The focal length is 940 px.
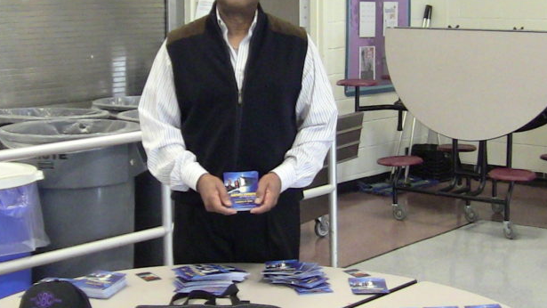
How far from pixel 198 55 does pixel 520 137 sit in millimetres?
4975

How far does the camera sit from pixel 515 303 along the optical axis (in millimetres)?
4386

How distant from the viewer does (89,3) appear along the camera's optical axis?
16.1 feet

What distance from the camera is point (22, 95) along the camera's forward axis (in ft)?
15.2

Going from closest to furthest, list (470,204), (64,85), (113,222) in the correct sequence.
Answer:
(113,222) → (64,85) → (470,204)

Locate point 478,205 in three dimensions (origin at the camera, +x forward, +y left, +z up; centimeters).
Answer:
(643, -140, -35)

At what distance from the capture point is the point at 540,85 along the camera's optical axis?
212 inches

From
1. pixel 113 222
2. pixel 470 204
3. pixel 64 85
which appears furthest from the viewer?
pixel 470 204

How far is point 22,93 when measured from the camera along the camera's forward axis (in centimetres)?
464

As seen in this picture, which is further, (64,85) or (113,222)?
(64,85)

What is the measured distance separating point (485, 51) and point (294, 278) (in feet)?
12.1

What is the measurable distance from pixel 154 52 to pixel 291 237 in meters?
2.98

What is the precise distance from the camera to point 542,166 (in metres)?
6.86

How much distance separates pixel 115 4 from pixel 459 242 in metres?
2.38

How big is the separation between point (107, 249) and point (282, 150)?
160cm

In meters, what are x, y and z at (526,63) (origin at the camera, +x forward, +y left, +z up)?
(5.44, -1.48, 0.53)

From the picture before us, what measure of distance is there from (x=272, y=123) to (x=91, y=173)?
1576mm

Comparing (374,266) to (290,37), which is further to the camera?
(374,266)

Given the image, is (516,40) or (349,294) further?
(516,40)

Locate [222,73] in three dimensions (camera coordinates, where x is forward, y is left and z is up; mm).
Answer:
(2382, 129, 205)

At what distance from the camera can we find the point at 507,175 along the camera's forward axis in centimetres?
574

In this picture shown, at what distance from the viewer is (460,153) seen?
734 cm

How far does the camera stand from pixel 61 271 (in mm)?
3849
